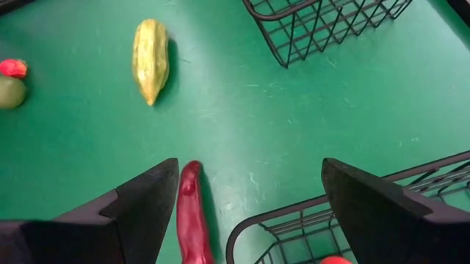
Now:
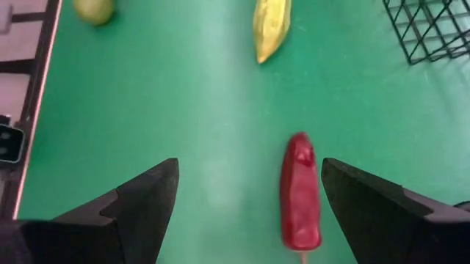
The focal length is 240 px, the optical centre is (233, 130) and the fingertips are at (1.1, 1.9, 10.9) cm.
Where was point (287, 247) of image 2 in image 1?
out of view
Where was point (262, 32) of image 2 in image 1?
[138, 79]
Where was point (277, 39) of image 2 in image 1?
[154, 80]
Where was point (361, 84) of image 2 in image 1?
[244, 99]
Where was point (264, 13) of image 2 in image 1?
[136, 62]
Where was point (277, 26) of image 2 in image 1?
[149, 70]
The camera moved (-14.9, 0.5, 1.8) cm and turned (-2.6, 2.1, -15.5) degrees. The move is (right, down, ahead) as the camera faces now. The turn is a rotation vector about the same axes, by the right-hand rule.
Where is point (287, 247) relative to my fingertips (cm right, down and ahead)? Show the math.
In image 1: out of view, so can't triangulate
Depth by eye ≈ 23.1 cm
Right of the camera = (x - centre x) * depth / focal length = (287 - 233) * 23.1 / 240 = 5.2 cm
Down from the camera = (y - centre y) * depth / focal length = (247 - 130) * 23.1 / 240 = 11.3 cm
From the fingertips = (right, down, depth) - fingertips = (5.2, 11.3, 23.1) - (1.1, 1.9, 10.9) = (4.1, 9.4, 12.2) cm
Is that point where the fingertips would close? no
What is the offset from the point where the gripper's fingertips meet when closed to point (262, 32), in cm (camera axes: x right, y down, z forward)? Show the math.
In image 1: (138, 79)
Lens distortion: small
With the camera's turn undone = (138, 79) rotated by (2.6, -2.1, 15.5) degrees = (146, 41)
Shift in x = 146 - 262 = -116 px
Pixels from centre = 146 - 233 = -87 px
Depth = (focal length * move right - pixels from centre * move ahead) / shift = (240 * (-14.9) - (-87) * 1.8) / (-116) = (-3576 - (-156.6)) / (-116) = -3419.4 / (-116) = 29.5 cm
Right of the camera = (x - centre x) * depth / focal length = (262 - 233) * 29.5 / 240 = 3.6 cm
Down from the camera = (y - centre y) * depth / focal length = (32 - 130) * 29.5 / 240 = -12.0 cm
From the fingertips = (right, down, depth) - fingertips = (3.6, -12.0, 29.5) - (1.1, 1.9, 10.9) = (2.5, -13.9, 18.6) cm
Is that point where the fingertips would close? no
